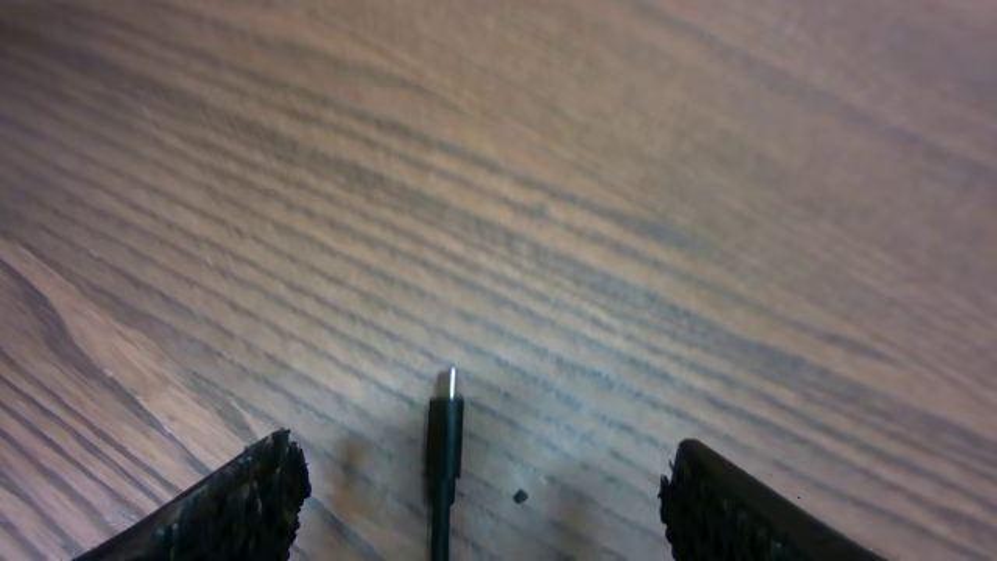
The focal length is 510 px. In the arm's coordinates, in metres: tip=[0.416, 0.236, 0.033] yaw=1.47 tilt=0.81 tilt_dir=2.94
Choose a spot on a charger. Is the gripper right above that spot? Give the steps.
Charger: at (447, 452)
Where the gripper would land: (474, 467)
Error right in the image ≈ -0.007 m
Error up in the image ≈ 0.003 m
Image right, in the arm's axes = (cos(yaw), sin(yaw)) = (cos(1.47), sin(1.47)) = (0.101, 0.995)
Image up, in the arm's axes = (-sin(yaw), cos(yaw)) = (-0.995, 0.101)
Move = error right × image right + error up × image up = -0.007 × (0.101, 0.995) + 0.003 × (-0.995, 0.101) = (-0.004, -0.007) m
Target = tip + move = (0.416, 0.236) + (-0.004, -0.007) = (0.412, 0.229) m
Length of the move = √((-0.004)² + (-0.007)²) = 0.008 m
Lined up (within 0.02 m)? 0.008 < 0.02, so yes
